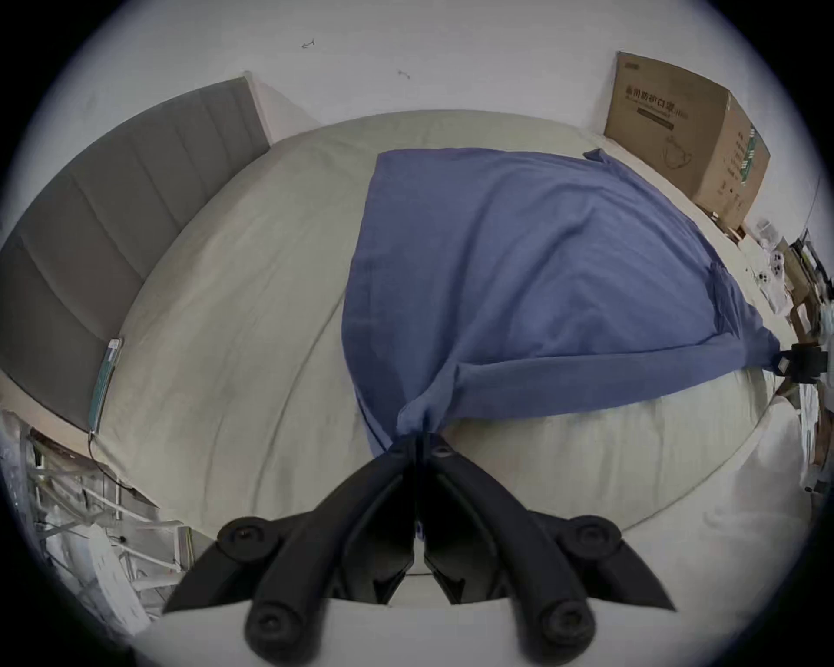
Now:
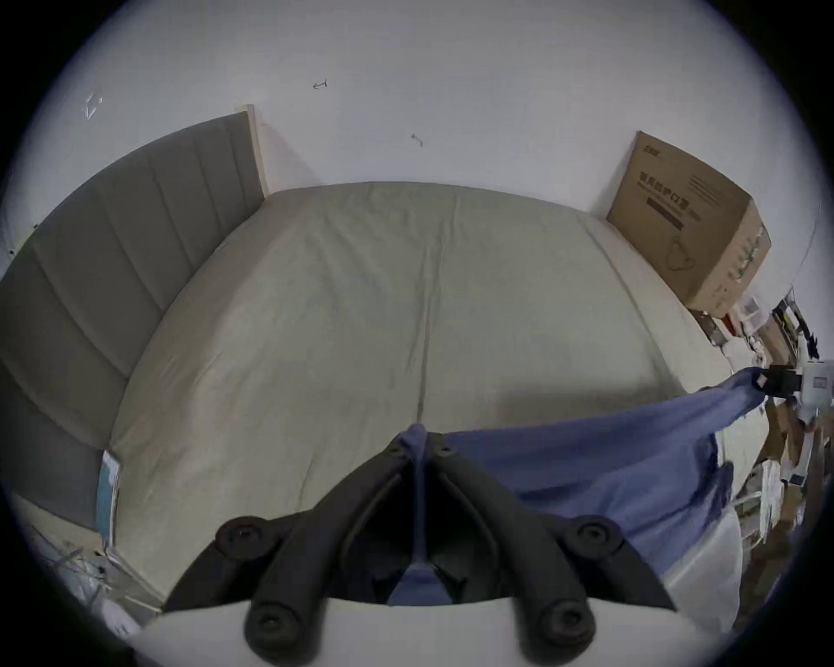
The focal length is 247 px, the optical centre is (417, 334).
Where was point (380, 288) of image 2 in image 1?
[375, 156]
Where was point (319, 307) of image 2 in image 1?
[321, 174]
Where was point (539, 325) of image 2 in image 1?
[527, 165]
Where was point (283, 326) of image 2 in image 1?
[288, 190]
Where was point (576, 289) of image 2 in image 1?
[565, 156]
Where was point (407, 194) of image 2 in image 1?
[400, 117]
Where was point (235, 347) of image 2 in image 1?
[245, 214]
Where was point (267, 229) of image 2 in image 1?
[274, 157]
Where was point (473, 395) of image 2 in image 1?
[463, 194]
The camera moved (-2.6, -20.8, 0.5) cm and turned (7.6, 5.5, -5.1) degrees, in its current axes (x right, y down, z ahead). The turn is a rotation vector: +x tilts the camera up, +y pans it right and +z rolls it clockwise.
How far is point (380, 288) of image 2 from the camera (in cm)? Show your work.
Same point in image 1: (375, 156)
Lens distortion: too large to triangulate
Depth ≈ 40.6 cm
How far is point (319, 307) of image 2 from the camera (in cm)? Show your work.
Same point in image 1: (321, 174)
Lens distortion: too large to triangulate
Depth ≈ 37.1 cm
